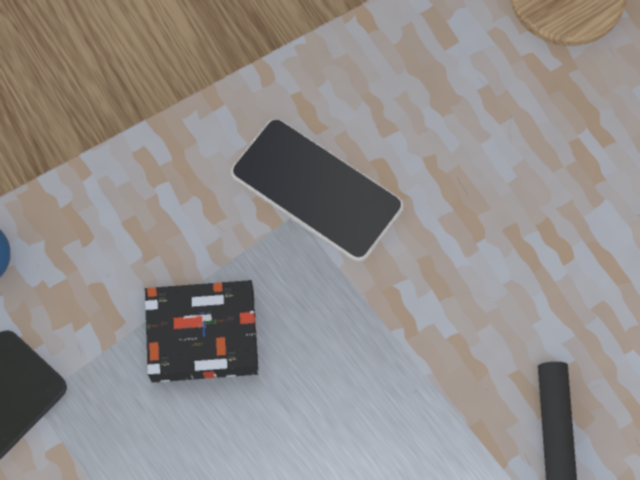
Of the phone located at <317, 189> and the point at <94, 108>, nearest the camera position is the phone located at <317, 189>.
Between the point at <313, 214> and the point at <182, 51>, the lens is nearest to the point at <313, 214>.
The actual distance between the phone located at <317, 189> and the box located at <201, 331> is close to 0.5 ft.
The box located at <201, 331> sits 3.9 ft from the camera.
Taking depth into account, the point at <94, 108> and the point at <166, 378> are 3.0 ft apart.
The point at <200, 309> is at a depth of 3.9 ft.
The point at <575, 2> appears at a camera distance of 4.3 ft.
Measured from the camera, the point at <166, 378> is 3.9 ft away.
